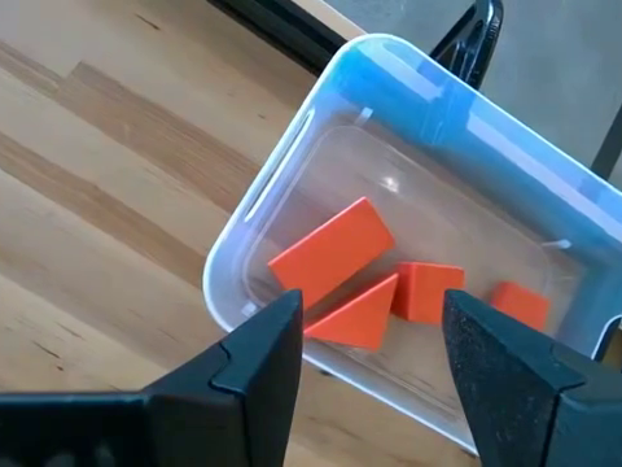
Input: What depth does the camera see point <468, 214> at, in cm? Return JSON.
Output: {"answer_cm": 26}
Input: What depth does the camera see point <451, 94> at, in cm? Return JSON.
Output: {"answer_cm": 19}
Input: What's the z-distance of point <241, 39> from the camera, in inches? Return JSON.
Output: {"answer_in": 10}
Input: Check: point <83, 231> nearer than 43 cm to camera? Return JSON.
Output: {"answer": true}
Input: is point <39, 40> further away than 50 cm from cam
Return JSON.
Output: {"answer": false}
